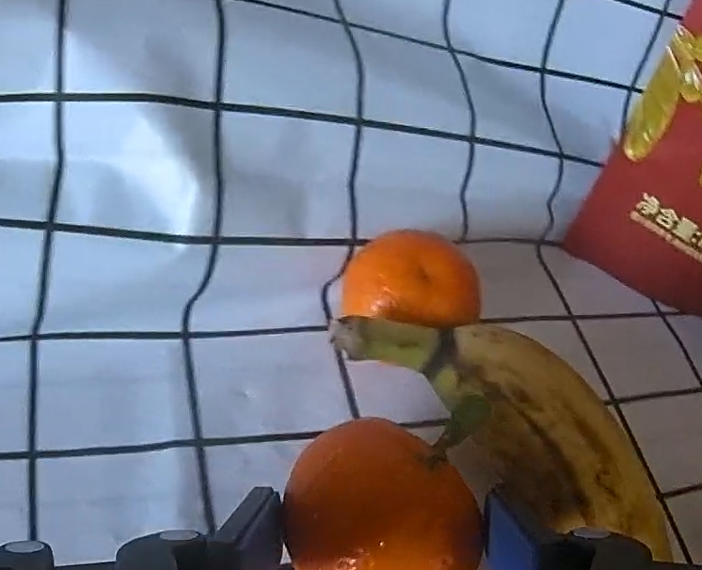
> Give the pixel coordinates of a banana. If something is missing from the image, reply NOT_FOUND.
[550, 457]
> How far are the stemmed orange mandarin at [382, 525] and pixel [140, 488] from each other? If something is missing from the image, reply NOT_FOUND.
3in
